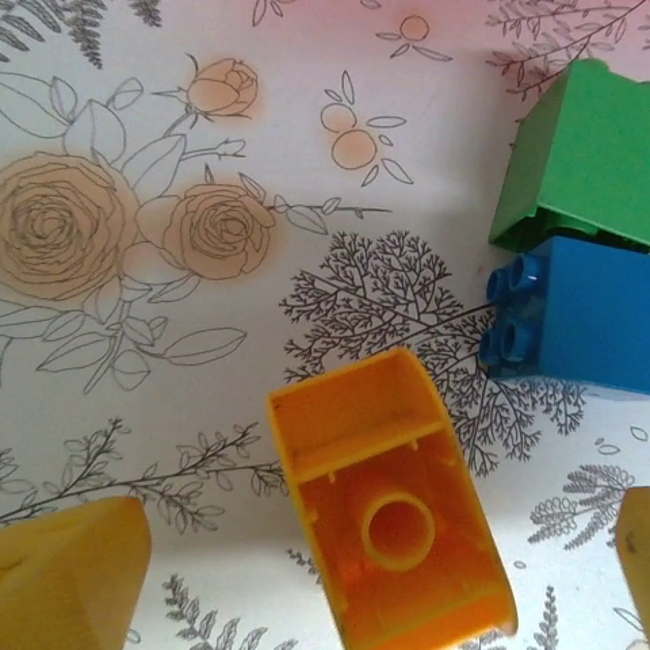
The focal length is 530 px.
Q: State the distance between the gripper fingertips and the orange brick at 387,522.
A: Close to 7 mm.
